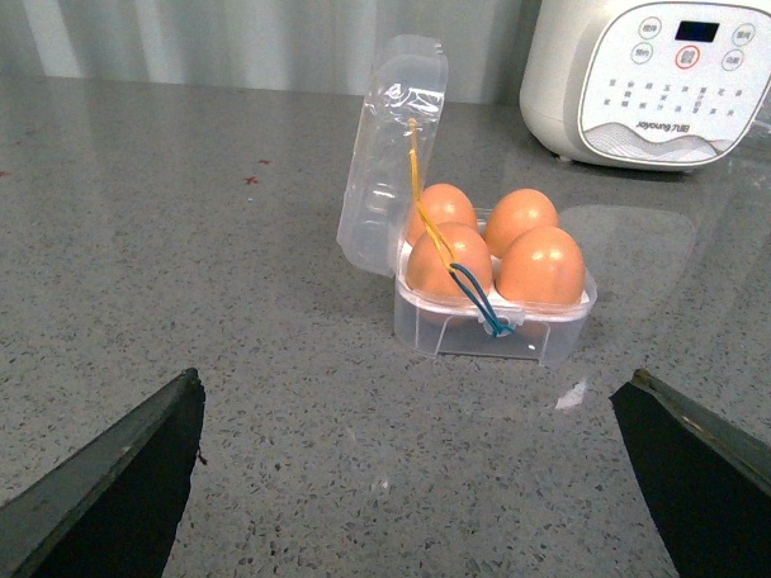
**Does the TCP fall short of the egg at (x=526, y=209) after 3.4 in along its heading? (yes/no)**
yes

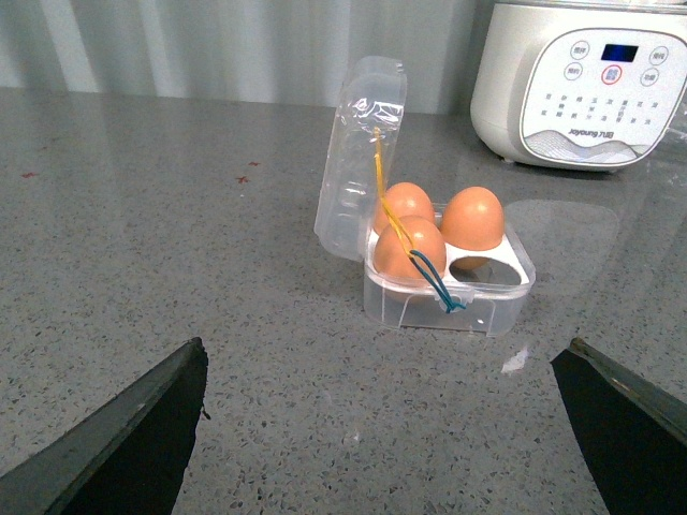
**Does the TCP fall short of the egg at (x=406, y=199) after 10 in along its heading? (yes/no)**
no

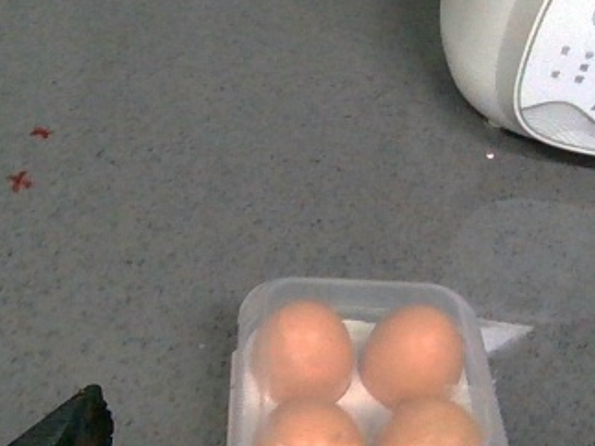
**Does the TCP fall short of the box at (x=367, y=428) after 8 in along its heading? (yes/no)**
no

